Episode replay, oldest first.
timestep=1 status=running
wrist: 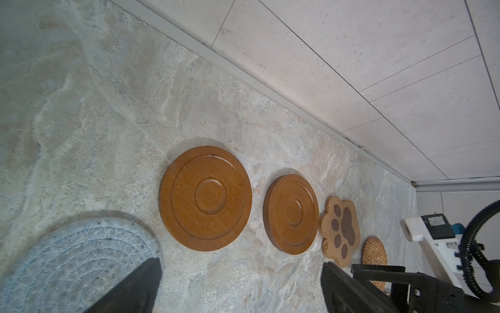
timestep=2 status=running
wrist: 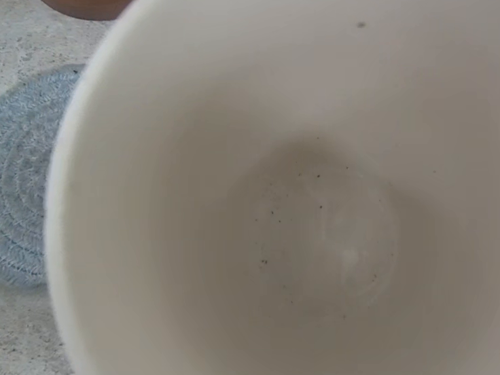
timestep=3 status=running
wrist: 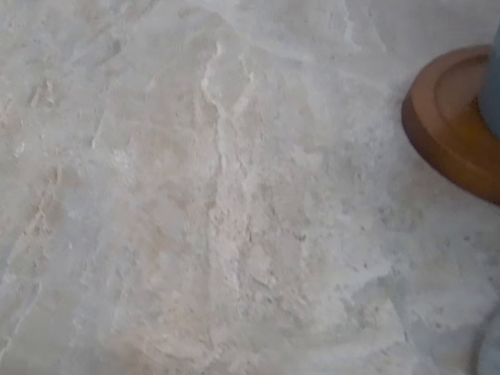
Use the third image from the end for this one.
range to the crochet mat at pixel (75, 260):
5.6in
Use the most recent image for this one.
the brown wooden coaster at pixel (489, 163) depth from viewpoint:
9.7in
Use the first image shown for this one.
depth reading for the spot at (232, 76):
9.9in
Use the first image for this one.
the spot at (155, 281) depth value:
3.5in
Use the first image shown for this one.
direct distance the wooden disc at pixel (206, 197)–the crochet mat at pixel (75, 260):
4.6in
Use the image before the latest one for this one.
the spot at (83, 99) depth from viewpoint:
2.8in
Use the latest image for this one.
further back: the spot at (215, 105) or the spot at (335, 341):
The spot at (215, 105)
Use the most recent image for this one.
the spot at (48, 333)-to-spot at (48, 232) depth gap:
1.3in
